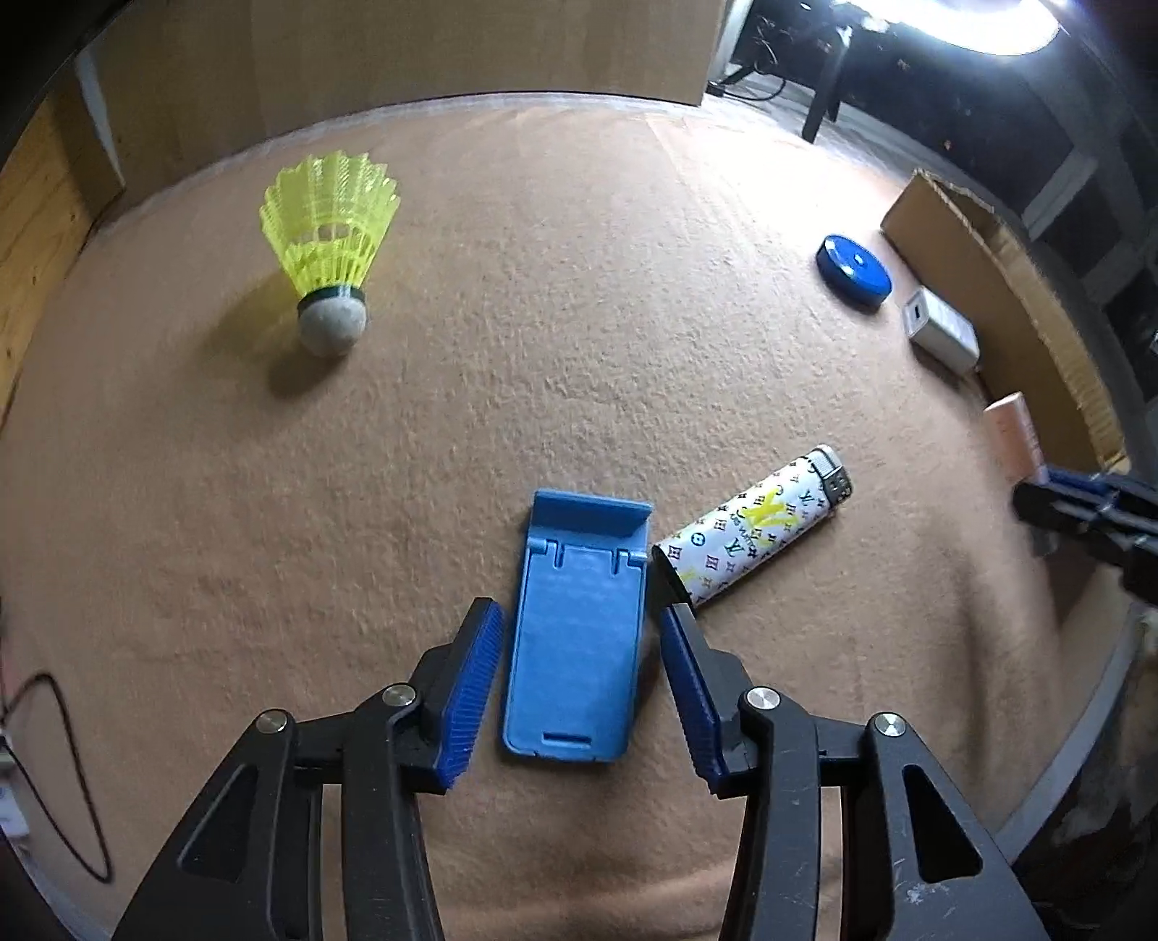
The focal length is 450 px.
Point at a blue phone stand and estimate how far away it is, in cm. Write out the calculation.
Location: (576, 638)
Opposite edges: (514, 620), (644, 637)
Span in the image = √((644 - 514)² + (637 - 620)²) = 131 px
Actual span ≈ 3.7 cm
Depth = focal length · actual span / span in the image = 450 · 3.7 / 131 = 12.7 cm
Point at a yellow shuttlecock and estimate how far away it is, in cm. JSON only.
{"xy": [330, 247], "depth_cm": 12.7}
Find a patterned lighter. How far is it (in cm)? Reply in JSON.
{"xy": [753, 533], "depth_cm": 13.2}
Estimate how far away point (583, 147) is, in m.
0.21
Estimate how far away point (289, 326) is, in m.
0.15
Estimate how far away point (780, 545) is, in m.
0.13
